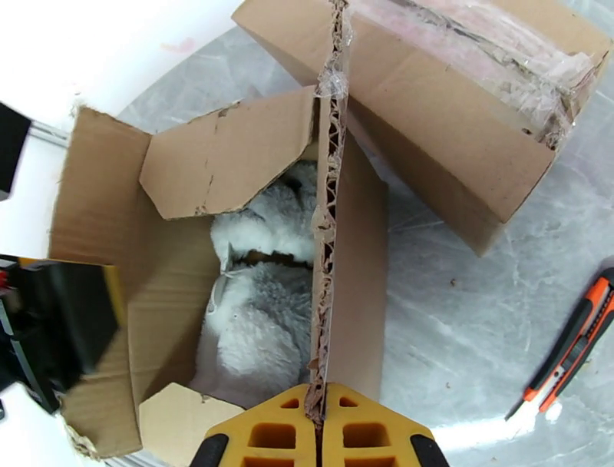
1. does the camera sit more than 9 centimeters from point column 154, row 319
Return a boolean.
True
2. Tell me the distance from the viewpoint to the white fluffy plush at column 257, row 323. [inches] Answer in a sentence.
The white fluffy plush at column 257, row 323 has a depth from the camera of 7.2 inches.
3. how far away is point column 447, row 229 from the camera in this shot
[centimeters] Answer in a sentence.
From the viewpoint of this photo, point column 447, row 229 is 26.5 centimeters away.
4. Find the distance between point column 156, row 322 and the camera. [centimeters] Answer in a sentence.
The z-distance from the camera to point column 156, row 322 is 19.7 centimeters.
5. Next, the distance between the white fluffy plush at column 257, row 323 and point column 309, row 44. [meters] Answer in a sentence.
The real-world distance between the white fluffy plush at column 257, row 323 and point column 309, row 44 is approximately 0.160 meters.
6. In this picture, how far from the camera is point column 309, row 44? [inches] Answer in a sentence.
The camera sees point column 309, row 44 at a depth of 6.1 inches.
